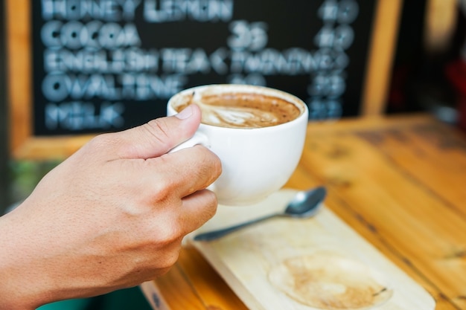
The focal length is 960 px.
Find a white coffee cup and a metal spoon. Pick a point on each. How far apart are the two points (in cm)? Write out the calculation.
White coffee cup: pixel (249, 147), depth ≈ 63.6 cm
Metal spoon: pixel (292, 210), depth ≈ 76.8 cm
Offset in the image plane ≈ 6.2 cm
Depth offset = 76.8 − 63.6 = 13.2 cm
Straight-line distance = √(offset in the image plane² + depth offset²) = √(6.2² + 13.2²) = 14.6 cm
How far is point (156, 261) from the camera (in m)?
0.63
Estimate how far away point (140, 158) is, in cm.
63.0
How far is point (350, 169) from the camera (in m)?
0.89
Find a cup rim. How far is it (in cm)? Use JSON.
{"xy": [250, 90], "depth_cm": 71.6}
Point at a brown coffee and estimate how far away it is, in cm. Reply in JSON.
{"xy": [242, 108], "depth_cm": 70.6}
